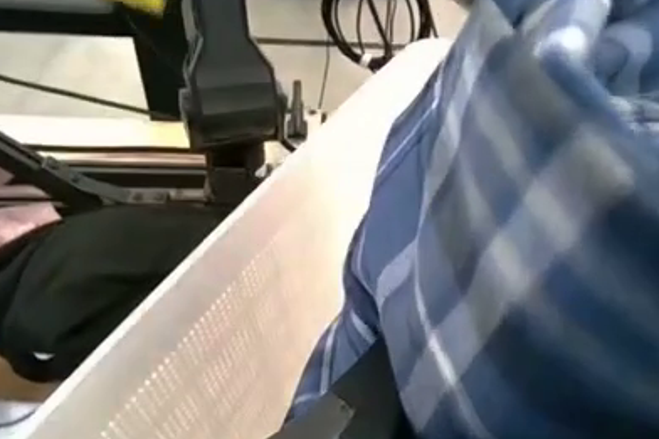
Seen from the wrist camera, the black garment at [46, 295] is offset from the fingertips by 21.9 centimeters left.
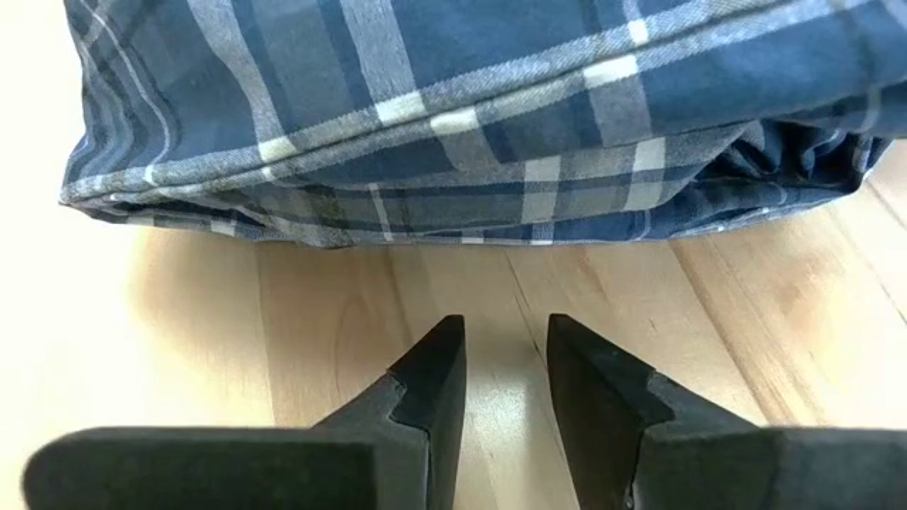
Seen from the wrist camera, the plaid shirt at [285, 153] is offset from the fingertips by 3.6 centimeters left.
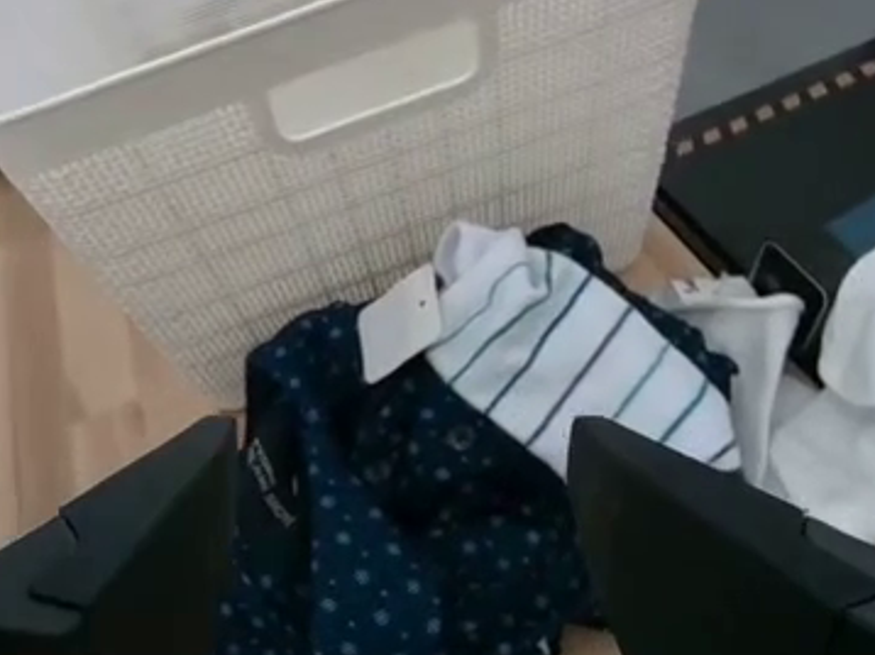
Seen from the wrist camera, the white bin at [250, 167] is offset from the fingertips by 4.6 centimeters left.
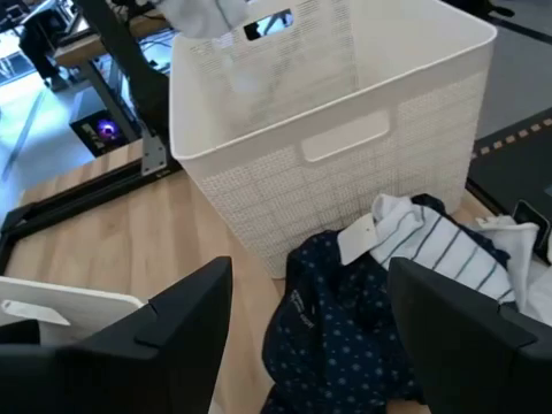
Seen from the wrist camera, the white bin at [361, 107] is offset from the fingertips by 6.1 centimeters right.
